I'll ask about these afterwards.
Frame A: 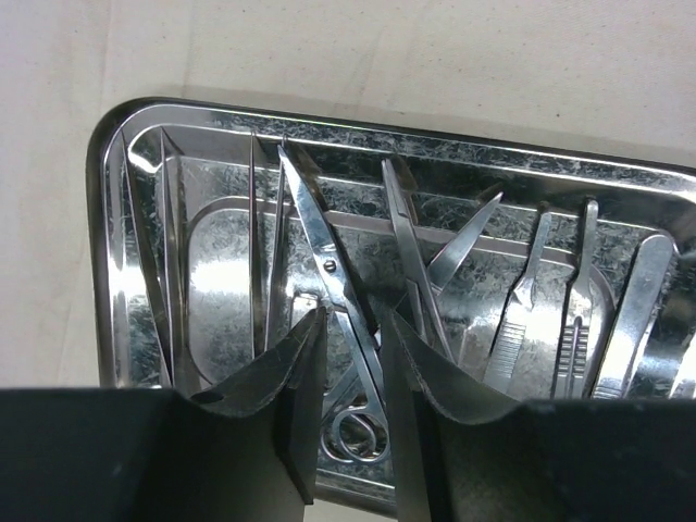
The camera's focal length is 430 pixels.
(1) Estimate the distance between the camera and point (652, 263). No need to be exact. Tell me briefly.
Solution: Close to 14 cm.
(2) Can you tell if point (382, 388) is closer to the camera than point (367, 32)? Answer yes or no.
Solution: no
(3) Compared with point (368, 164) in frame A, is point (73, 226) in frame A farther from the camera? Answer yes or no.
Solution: yes
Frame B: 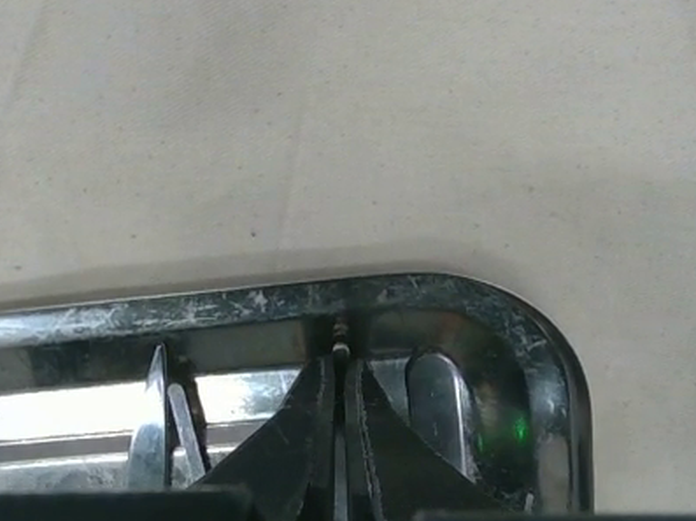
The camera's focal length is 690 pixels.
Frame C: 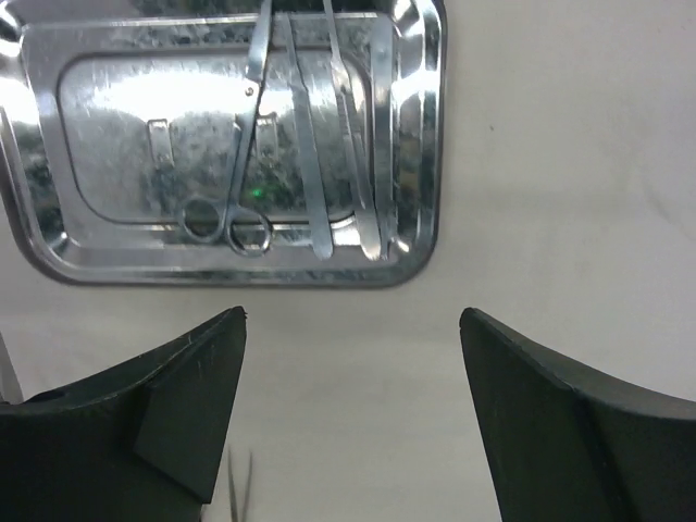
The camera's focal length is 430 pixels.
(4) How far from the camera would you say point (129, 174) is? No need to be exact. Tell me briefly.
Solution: 24 cm.
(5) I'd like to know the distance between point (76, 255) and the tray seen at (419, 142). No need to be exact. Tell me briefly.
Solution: Around 21 cm.
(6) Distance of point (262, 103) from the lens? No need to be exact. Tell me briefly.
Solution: Maybe 22 cm.
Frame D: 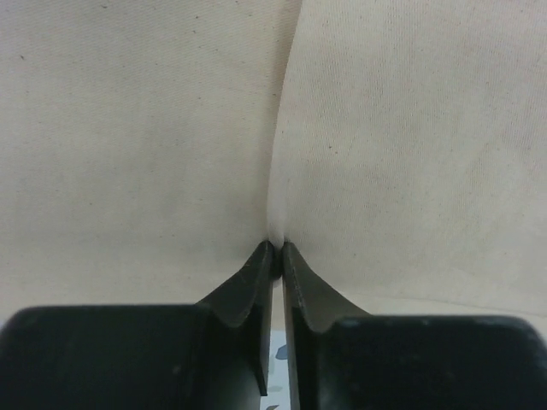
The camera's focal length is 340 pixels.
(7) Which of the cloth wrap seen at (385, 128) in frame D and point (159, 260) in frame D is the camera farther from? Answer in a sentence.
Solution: Point (159, 260) in frame D is the more distant one.
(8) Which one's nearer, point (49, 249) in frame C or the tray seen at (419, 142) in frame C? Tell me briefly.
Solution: Closer: the tray seen at (419, 142) in frame C
